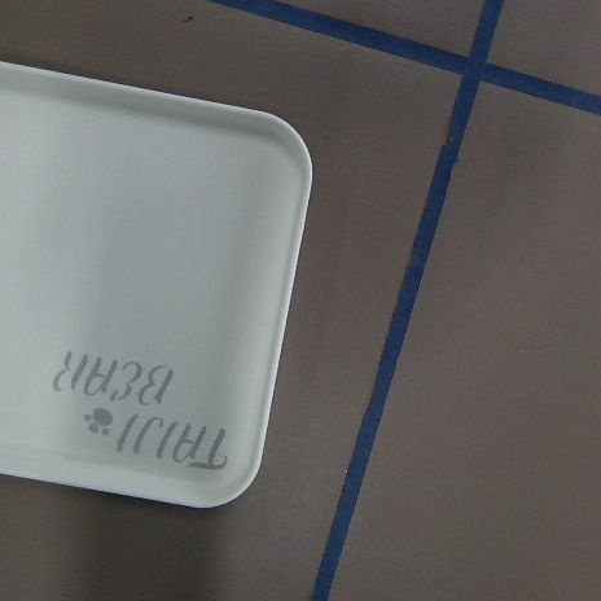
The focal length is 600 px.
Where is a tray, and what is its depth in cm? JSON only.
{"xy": [110, 228], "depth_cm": 33.6}
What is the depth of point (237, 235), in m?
0.338
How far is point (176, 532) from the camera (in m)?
0.353
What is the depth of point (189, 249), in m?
0.338
